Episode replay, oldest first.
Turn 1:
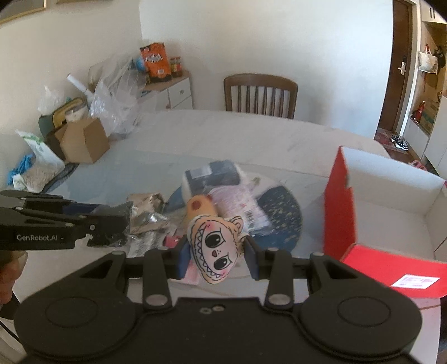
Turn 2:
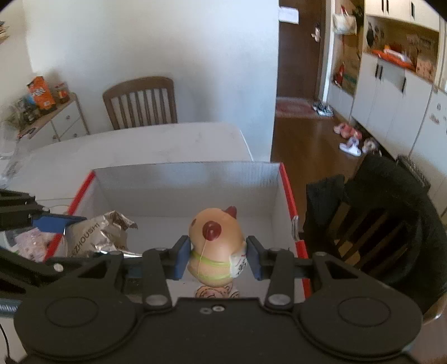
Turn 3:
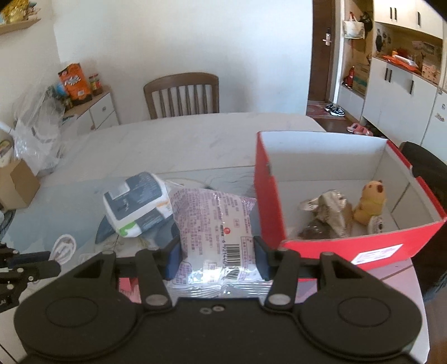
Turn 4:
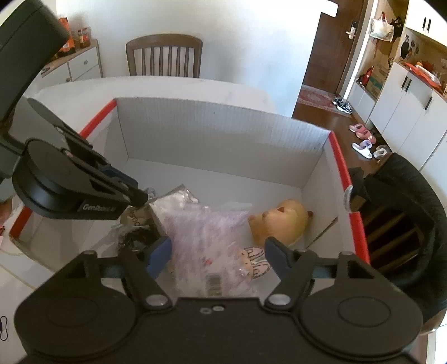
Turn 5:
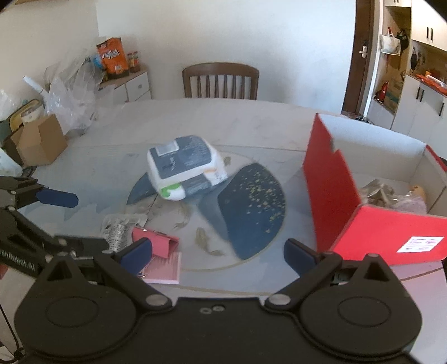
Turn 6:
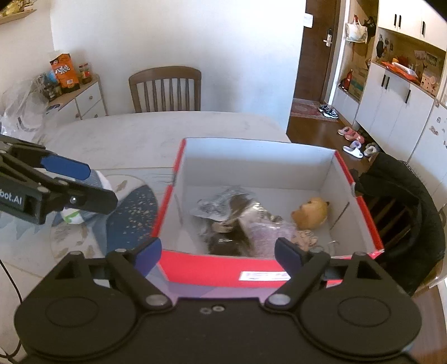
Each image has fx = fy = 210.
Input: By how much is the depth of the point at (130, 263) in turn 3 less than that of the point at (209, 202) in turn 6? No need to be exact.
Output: 27 centimetres
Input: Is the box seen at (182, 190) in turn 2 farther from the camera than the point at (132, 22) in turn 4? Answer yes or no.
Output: no
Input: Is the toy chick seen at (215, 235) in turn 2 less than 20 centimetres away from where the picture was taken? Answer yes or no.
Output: yes
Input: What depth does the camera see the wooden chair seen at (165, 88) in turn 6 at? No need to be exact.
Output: 117 centimetres
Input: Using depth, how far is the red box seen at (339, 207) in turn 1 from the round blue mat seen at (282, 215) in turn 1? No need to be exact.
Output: 11 centimetres
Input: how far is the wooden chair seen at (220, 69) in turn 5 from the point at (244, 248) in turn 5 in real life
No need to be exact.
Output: 114 centimetres
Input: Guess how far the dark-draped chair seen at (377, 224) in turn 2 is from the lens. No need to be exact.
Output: 43 centimetres
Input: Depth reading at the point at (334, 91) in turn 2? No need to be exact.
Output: 221 centimetres
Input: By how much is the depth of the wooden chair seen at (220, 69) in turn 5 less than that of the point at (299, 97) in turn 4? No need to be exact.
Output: 112 centimetres
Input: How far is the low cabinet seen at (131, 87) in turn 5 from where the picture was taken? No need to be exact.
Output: 99 centimetres
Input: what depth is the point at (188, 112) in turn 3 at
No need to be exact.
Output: 125 centimetres
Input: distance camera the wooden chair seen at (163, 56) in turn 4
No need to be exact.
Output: 100 centimetres
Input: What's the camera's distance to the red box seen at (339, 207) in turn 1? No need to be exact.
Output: 26 centimetres
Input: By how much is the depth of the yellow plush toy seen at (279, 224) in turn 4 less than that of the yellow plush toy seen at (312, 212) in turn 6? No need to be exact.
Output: 11 centimetres
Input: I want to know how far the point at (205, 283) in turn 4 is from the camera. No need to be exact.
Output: 12 centimetres
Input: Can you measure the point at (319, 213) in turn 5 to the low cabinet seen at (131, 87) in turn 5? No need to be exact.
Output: 114 centimetres
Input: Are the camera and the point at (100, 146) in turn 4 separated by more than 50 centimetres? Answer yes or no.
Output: no
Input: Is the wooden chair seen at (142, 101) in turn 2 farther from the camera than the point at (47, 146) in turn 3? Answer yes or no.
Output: yes
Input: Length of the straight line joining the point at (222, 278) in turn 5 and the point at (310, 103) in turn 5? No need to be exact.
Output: 131 centimetres
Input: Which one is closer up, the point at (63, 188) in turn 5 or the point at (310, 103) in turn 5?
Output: the point at (63, 188) in turn 5
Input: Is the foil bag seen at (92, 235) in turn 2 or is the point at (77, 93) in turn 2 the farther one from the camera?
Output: the point at (77, 93) in turn 2
